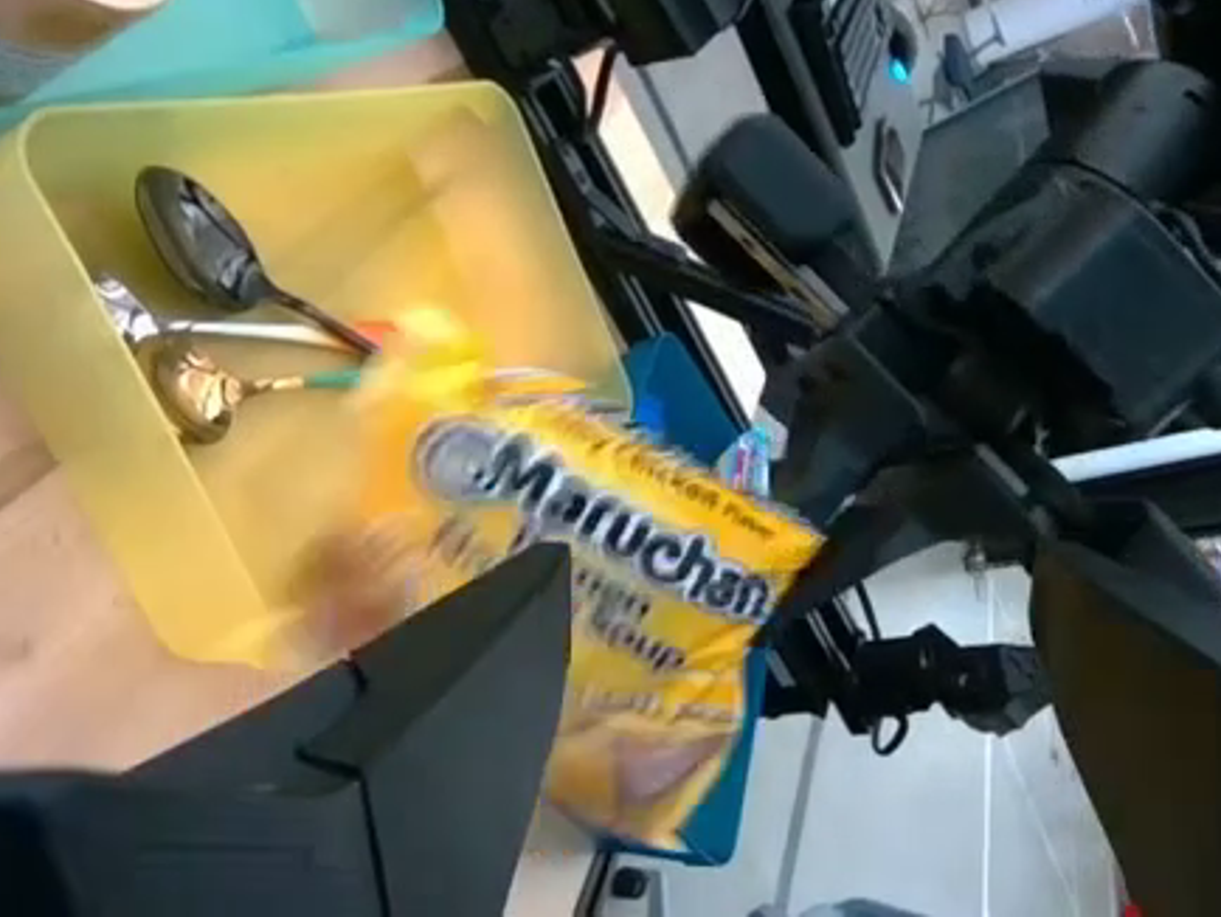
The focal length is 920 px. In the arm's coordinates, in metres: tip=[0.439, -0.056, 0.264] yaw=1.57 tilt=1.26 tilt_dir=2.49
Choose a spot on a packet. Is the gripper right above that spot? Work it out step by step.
Packet: at (623, 594)
Going straight down, the gripper lands: left of the image
Offset right in the image ≈ 0.083 m
Offset up in the image ≈ 0.036 m
Image right, in the arm's axes = (cos(yaw), sin(yaw)) = (cos(1.57), sin(1.57)) = (0.001, 1.000)
Image up, in the arm's axes = (-sin(yaw), cos(yaw)) = (-1.000, 0.001)
Move = offset right * image right + offset up * image up = 0.083 * (0.001, 1.000) + 0.036 * (-1.000, 0.001) = (-0.036, 0.083) m
Goal = tip + move = (0.439, -0.056) + (-0.036, 0.083) = (0.403, 0.027) m
Length of the move = sqrt((-0.036)^2 + 0.083^2) = 0.090 m
Lined up (within 0.02 m)? 0.090 >= 0.02, so no
